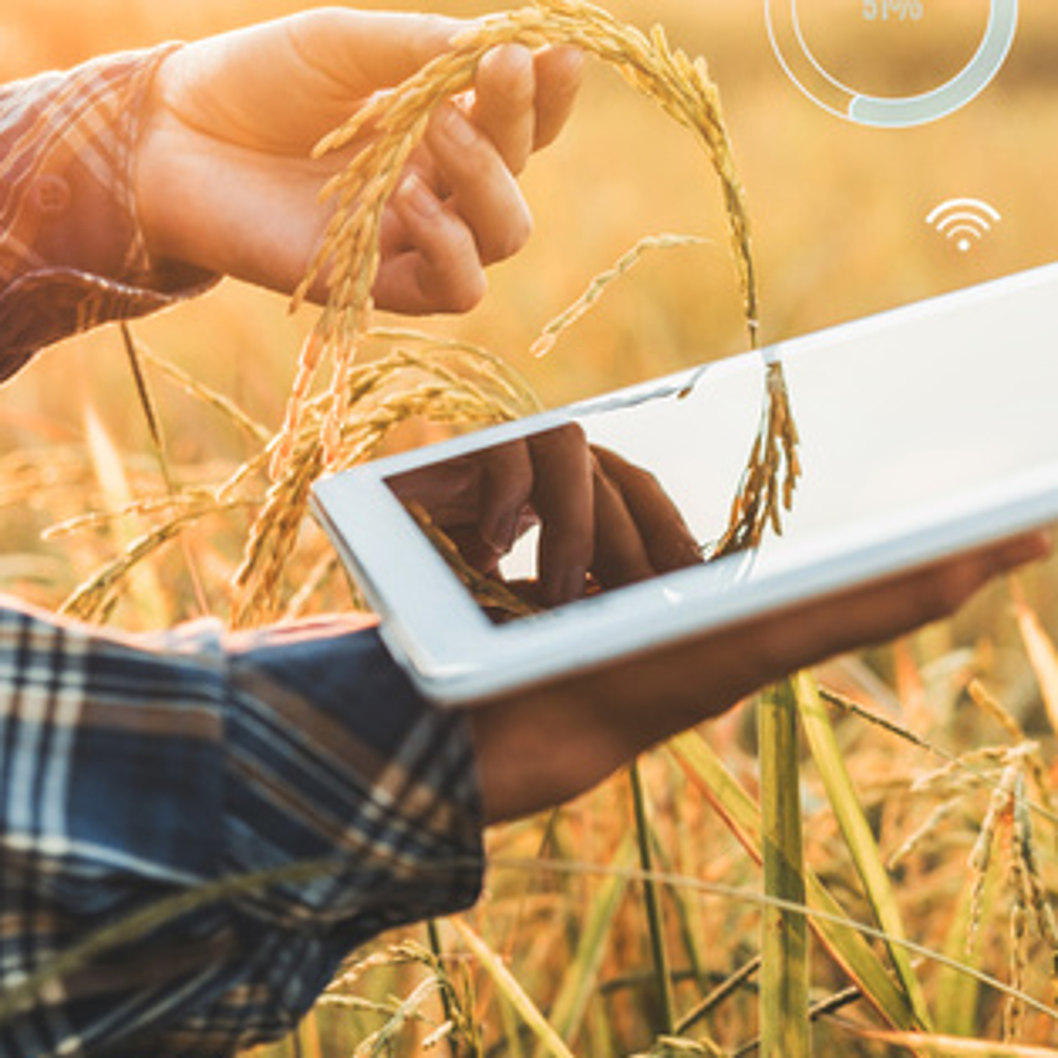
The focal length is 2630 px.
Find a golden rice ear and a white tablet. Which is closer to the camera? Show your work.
Golden rice ear: at (365, 234), depth ≈ 44.6 cm
White tablet: at (965, 429), depth ≈ 50.2 cm
Depths: 44.6 < 50.2
Closer: golden rice ear
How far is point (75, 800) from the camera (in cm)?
39.5
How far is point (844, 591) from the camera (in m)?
0.43
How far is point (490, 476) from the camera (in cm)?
50.0
